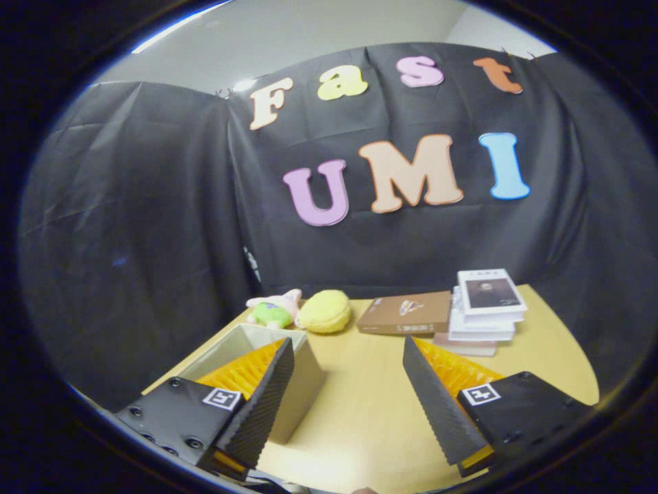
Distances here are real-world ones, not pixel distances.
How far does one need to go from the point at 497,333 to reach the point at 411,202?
62.6cm

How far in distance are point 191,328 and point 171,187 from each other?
680 millimetres

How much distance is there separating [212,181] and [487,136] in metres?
1.245

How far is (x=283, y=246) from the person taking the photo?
1.156 m

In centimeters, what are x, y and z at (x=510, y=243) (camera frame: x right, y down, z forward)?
(70.3, -2.6, 67.2)

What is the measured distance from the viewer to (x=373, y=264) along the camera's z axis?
984 mm

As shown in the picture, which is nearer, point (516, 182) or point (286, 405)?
point (286, 405)

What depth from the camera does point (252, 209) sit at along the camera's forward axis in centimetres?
114.6

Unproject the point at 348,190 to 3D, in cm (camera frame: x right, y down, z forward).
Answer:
(7.9, -27.5, 92.2)

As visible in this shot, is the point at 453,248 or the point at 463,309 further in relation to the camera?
the point at 453,248

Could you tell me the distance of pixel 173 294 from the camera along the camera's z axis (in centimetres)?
72.0

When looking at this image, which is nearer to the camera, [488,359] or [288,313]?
[488,359]

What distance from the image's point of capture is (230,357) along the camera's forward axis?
1.471 ft

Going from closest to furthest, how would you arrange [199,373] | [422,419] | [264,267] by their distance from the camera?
1. [422,419]
2. [199,373]
3. [264,267]

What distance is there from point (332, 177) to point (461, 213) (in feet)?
1.831

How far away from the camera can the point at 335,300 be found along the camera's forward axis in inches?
27.18

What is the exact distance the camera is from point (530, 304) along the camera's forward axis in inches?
19.34

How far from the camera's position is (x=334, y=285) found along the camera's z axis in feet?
3.636

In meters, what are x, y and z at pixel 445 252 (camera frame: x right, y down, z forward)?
(0.469, 0.024, 0.826)

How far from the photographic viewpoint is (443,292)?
631mm

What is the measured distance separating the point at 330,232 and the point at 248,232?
468mm

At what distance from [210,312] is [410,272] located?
3.000 feet

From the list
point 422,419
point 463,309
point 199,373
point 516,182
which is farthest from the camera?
point 516,182
